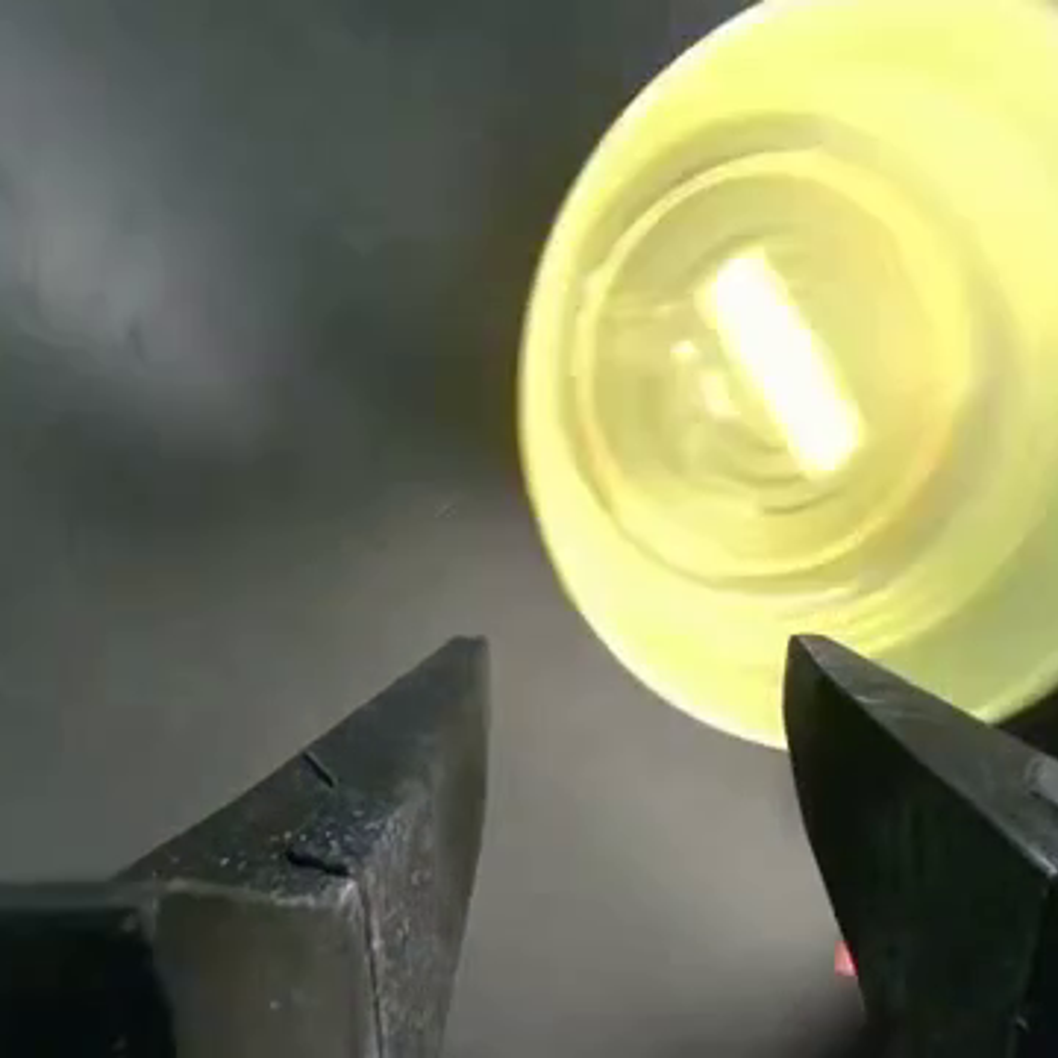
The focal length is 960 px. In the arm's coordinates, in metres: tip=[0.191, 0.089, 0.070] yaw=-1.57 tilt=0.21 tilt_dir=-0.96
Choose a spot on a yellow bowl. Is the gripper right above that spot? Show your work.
Yellow bowl: at (871, 351)
Where the gripper would land: (563, 536)
Offset right in the image ~ 0.062 m
Offset up in the image ~ 0.034 m
Image right, in the arm's axes = (cos(yaw), sin(yaw)) = (cos(-1.57), sin(-1.57)) = (0.001, -1.000)
Image up, in the arm's axes = (-sin(yaw), cos(yaw)) = (1.000, 0.001)
Move = offset right * image right + offset up * image up = 0.062 * (0.001, -1.000) + 0.034 * (1.000, 0.001) = (0.034, -0.062) m
Target = tip + move = (0.191, 0.089) + (0.034, -0.062) = (0.225, 0.027) m
Length of the move = sqrt(0.034**2 + (-0.062)**2) = 0.071 m
Lined up (within 0.02 m)? 0.071 >= 0.02, so no
